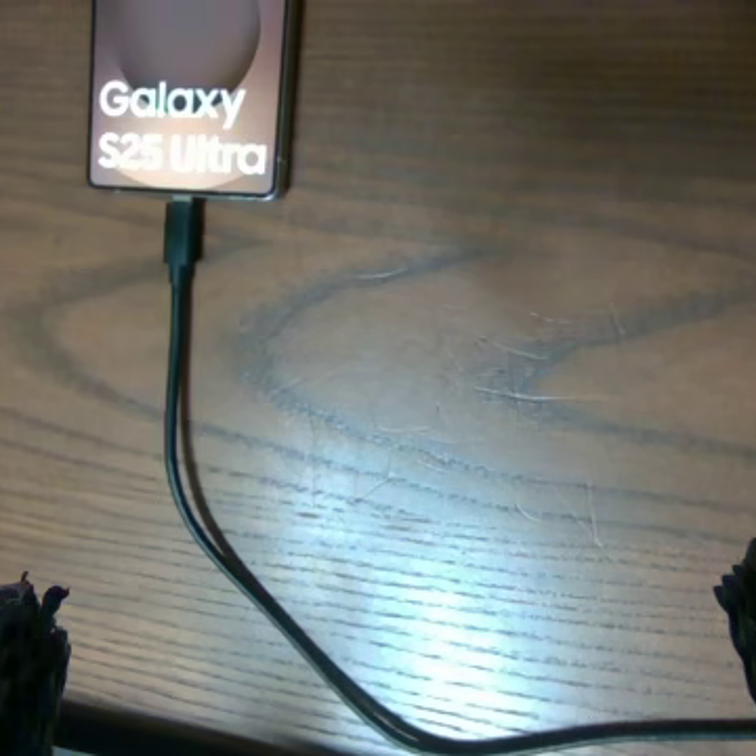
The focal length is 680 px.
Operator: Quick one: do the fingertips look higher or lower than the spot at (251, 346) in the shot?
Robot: lower
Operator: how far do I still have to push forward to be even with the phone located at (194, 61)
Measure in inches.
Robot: 7.7
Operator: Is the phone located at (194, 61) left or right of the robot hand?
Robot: left
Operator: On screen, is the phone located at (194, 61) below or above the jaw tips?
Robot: above
